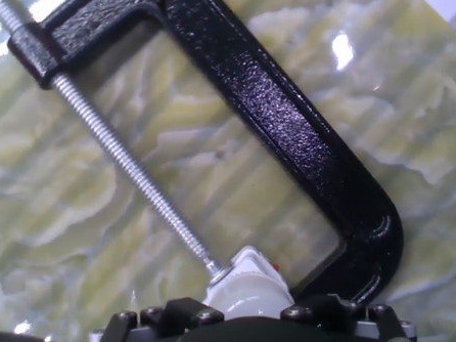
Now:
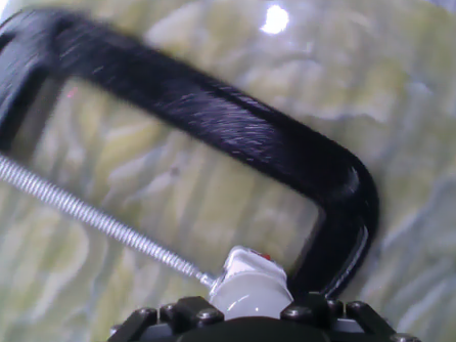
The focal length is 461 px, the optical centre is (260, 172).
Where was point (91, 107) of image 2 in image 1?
[170, 66]
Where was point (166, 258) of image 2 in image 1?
[182, 232]
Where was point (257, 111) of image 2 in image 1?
[319, 129]
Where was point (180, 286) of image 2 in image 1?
[184, 263]
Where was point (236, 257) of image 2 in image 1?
[248, 256]
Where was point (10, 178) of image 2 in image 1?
[70, 103]
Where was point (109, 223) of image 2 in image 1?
[143, 180]
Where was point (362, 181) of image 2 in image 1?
[392, 232]
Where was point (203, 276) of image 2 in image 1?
[210, 263]
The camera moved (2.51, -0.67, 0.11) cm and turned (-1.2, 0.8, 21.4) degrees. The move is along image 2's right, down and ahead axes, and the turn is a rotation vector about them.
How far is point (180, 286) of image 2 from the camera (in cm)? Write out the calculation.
Match in image 1: (184, 263)
Lens distortion: small
Corrected for the turn = (184, 263) rotated by (1.2, -0.8, -21.4) degrees = (214, 276)
Parallax in x = 214 - 180 = 34 px
Pixels from centre = 214 - 260 = -46 px
Depth = (focal length * move right - pixels from centre * move ahead) / parallax = (461 * 2.51 - (-46) * 0.11) / 34 = (1157.11 - (-5.06)) / 34 = 1162.17 / 34 = 34.2 cm
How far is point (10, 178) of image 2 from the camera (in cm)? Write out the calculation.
Match in image 1: (70, 103)
Lens distortion: small
Corrected for the turn = (70, 103) rotated by (1.2, -0.8, -21.4) degrees = (48, 169)
Parallax in x = 48 - 10 = 38 px
Pixels from centre = 48 - 260 = -212 px
Depth = (focal length * move right - pixels from centre * move ahead) / parallax = (461 * 2.51 - (-212) * 0.11) / 38 = (1157.11 - (-23.32)) / 38 = 1180.43 / 38 = 31.1 cm
